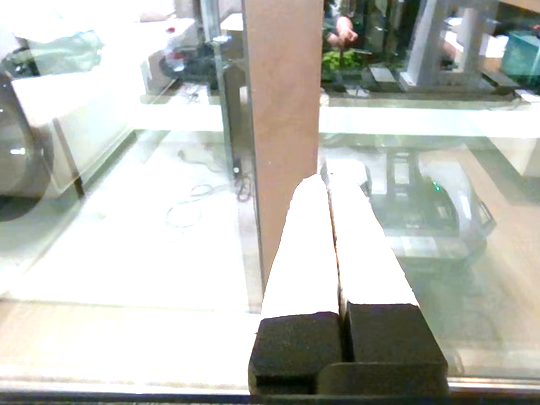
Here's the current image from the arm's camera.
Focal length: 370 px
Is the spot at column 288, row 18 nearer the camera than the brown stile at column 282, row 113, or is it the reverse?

the spot at column 288, row 18

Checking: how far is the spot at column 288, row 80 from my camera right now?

0.343 meters

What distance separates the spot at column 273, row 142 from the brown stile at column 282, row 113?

0.036 meters

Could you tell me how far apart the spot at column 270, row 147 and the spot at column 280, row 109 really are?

0.046 meters

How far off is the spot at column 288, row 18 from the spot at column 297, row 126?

0.102 meters

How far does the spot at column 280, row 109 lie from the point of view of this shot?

0.364 meters

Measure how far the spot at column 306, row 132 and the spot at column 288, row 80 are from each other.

0.057 meters

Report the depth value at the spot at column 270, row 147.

0.395 meters

